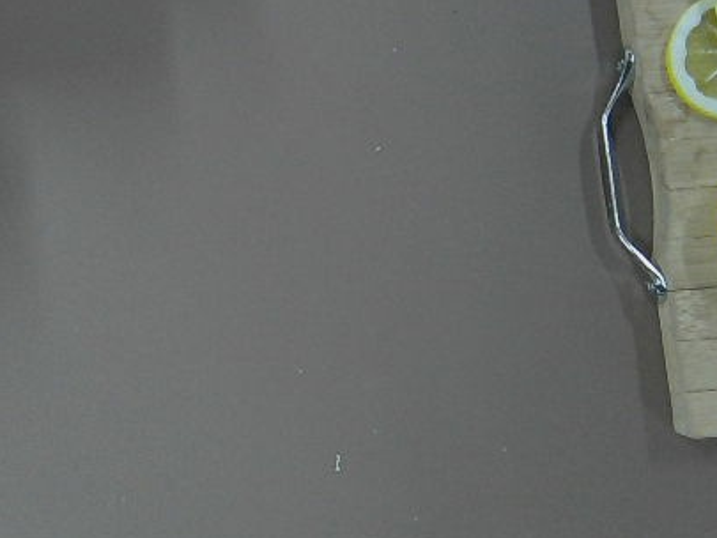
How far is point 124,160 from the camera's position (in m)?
0.379

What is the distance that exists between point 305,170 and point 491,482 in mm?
166

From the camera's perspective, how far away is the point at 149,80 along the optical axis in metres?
0.382

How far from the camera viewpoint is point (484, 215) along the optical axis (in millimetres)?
392

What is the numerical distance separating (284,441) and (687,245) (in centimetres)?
20.1

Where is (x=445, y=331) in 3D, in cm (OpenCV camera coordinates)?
(4.0, 2.9, 38.7)

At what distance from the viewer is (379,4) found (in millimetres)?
393

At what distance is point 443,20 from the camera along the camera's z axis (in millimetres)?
395

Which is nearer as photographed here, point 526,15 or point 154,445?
point 154,445

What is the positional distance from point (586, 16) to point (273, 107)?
0.156m

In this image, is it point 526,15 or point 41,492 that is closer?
point 41,492

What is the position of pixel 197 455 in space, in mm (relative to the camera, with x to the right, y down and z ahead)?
(-74, 85, 374)

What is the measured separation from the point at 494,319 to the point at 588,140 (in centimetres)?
9.6

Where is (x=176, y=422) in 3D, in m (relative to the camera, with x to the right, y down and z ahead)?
(-0.084, 0.070, 0.374)

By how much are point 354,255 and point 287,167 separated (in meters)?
0.052

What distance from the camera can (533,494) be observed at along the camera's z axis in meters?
0.386

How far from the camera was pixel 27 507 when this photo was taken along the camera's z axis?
366 millimetres

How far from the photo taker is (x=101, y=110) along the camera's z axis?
1.245 ft

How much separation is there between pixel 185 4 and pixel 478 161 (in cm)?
15.9

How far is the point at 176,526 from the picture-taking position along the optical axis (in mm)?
372
